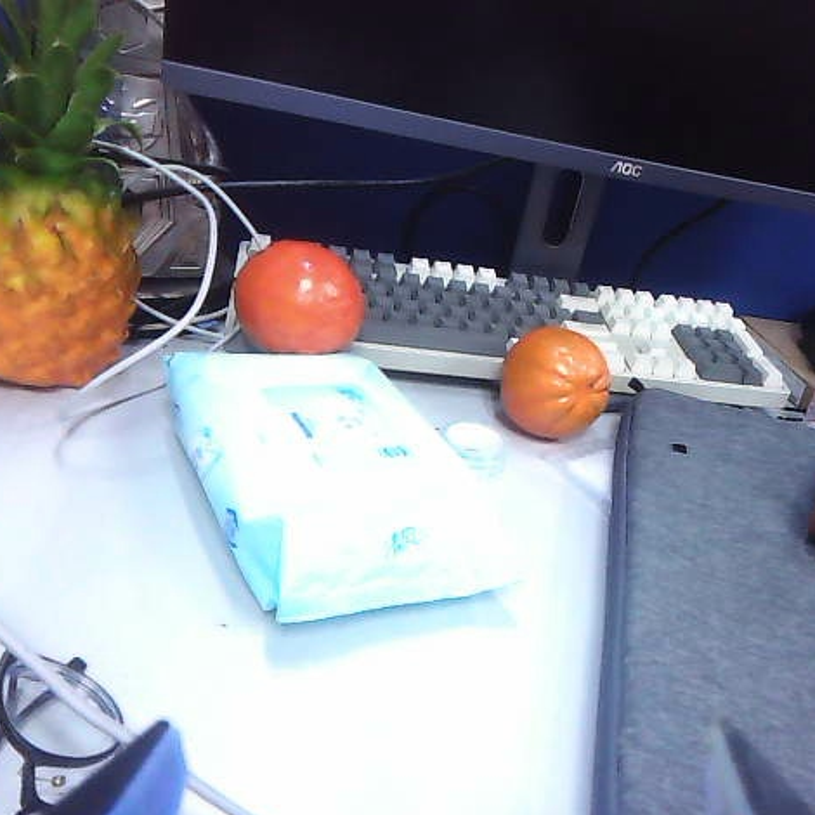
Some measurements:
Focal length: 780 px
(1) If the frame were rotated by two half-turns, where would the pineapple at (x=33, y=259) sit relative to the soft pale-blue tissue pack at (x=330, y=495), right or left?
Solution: left
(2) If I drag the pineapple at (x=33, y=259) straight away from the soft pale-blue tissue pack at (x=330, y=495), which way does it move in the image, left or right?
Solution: left
